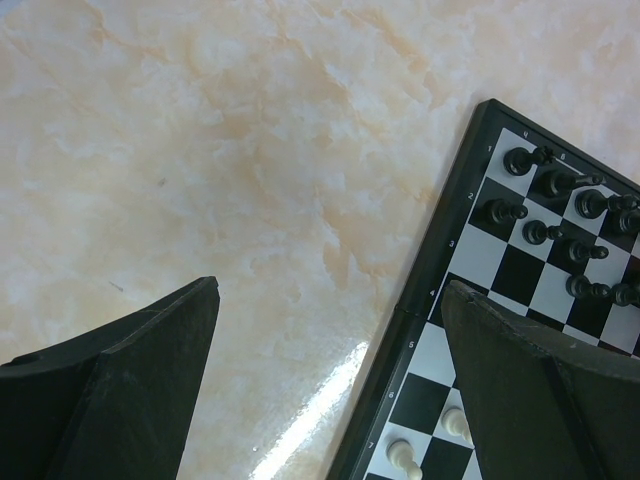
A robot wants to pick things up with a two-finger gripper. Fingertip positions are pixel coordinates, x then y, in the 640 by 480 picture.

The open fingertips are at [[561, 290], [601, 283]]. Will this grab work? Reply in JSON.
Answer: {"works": true}

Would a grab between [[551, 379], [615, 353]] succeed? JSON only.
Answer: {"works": false, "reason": "misses"}

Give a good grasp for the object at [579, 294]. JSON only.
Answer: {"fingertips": [[548, 298], [612, 274]]}

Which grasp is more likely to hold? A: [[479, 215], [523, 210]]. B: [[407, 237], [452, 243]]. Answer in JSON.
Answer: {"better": "A", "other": "misses"}

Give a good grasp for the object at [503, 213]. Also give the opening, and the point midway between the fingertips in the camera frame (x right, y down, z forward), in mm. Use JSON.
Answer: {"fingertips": [[480, 224], [521, 198]], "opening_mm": 33, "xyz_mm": [107, -18, 236]}

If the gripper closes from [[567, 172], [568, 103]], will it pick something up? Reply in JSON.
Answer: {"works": false, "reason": "finger_hits_object"}

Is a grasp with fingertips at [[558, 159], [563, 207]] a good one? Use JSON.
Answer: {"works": true}

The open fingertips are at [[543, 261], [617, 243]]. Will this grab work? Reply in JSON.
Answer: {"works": true}

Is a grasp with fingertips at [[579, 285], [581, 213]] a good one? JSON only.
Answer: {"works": false, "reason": "blocked"}

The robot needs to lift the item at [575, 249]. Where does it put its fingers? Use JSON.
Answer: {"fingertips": [[550, 253], [609, 245]]}

